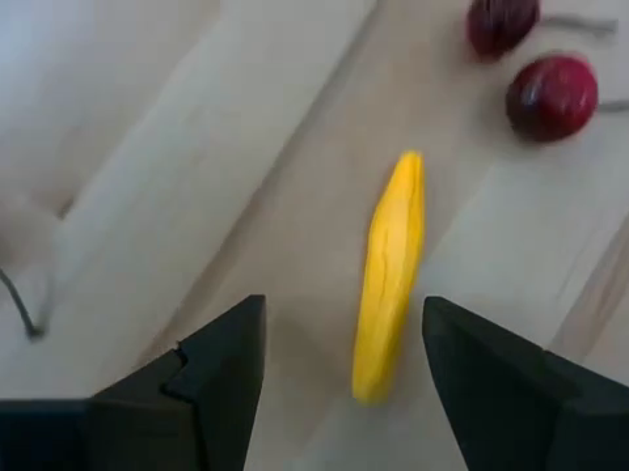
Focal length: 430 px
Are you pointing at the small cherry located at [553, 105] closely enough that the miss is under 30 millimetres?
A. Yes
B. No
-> B
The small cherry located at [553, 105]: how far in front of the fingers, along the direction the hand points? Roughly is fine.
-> 19 millimetres
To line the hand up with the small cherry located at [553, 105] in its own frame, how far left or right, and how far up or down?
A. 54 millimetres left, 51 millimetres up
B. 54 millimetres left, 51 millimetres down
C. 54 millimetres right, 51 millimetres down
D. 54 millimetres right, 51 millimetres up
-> D
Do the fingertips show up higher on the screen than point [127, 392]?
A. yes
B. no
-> A
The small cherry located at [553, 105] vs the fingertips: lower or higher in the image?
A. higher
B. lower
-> A
